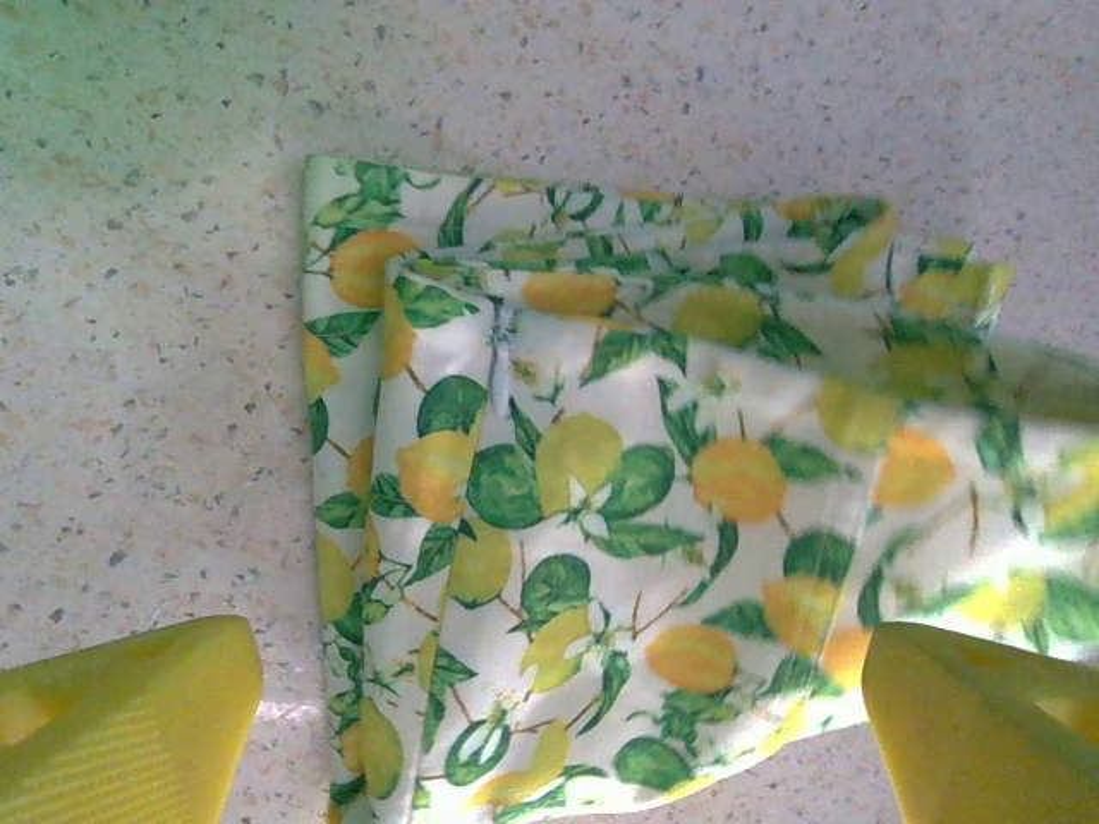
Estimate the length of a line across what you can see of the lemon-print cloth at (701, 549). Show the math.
Real size ≈ 17.3 cm
Edges: (701, 201), (701, 785)
Size in the image = 785 - 201 = 584 px
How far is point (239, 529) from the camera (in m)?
0.177
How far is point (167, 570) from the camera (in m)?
0.172
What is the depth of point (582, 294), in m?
0.167
